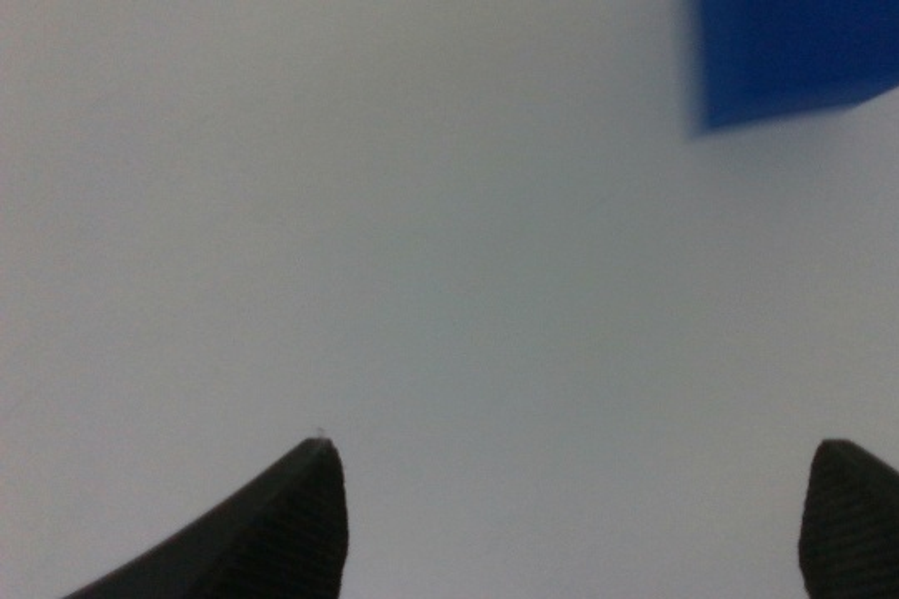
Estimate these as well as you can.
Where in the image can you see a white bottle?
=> No white bottle visible
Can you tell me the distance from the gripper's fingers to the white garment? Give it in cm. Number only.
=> Can't see any white garment
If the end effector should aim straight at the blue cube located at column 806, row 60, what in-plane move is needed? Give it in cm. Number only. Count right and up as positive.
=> +6.1, +6.1
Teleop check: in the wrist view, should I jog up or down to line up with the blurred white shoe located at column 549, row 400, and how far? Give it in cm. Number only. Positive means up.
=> Blurred white shoe not found
